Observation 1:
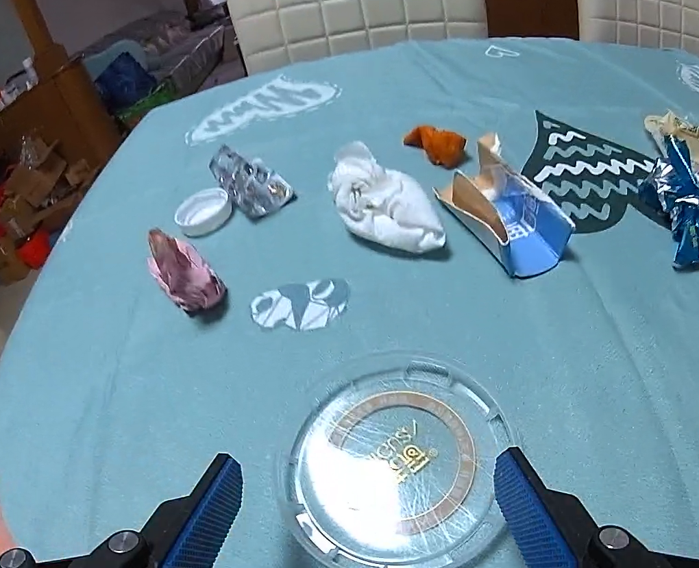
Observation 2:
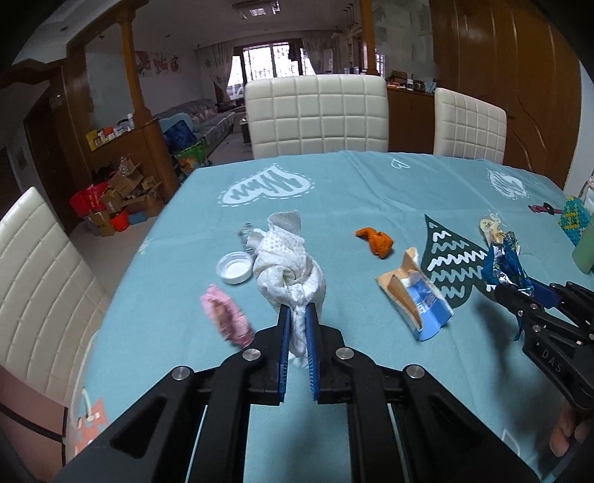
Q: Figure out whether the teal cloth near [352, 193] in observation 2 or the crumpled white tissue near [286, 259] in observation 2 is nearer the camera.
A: The crumpled white tissue.
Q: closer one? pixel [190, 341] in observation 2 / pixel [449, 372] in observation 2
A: Pixel [449, 372] in observation 2.
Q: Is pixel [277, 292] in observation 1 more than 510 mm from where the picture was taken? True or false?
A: False.
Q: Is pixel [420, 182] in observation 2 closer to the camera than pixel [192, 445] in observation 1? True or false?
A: False.
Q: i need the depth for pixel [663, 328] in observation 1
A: Roughly 159 mm.
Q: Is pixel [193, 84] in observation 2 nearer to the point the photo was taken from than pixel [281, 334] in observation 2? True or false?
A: False.
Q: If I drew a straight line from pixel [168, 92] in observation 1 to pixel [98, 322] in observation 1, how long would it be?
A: Roughly 2673 mm.
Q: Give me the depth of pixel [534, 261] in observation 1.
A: Roughly 199 mm.
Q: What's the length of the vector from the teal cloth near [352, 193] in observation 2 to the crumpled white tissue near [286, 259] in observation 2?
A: Roughly 274 mm.
